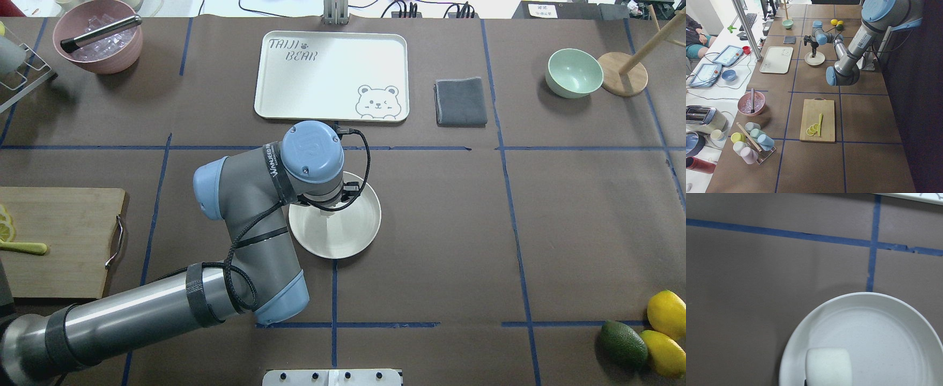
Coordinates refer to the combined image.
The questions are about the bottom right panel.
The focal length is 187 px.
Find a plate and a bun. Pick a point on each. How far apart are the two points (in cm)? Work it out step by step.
Plate: at (886, 329), depth ≈ 23.9 cm
Bun: at (829, 366), depth ≈ 13.7 cm
Difference in the image plane ≈ 8.2 cm
Depth difference = 23.9 - 13.7 = 10.2 cm
Distance = √(difference in the image plane² + depth difference²) = √(8.2² + 10.2²) = 13.1 cm
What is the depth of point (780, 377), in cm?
21.6
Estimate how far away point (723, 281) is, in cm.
24.4
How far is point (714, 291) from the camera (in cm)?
24.2
